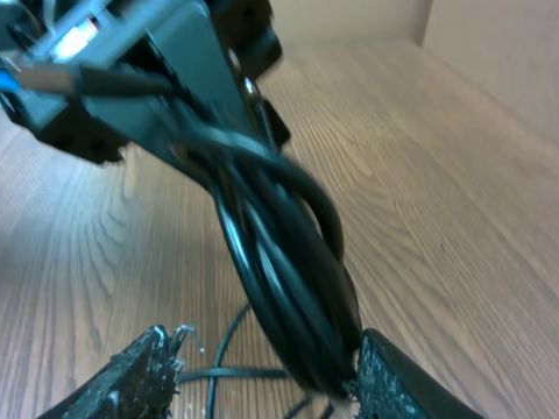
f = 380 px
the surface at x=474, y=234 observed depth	15 inches.
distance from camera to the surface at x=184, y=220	16 inches.
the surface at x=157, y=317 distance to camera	12 inches.
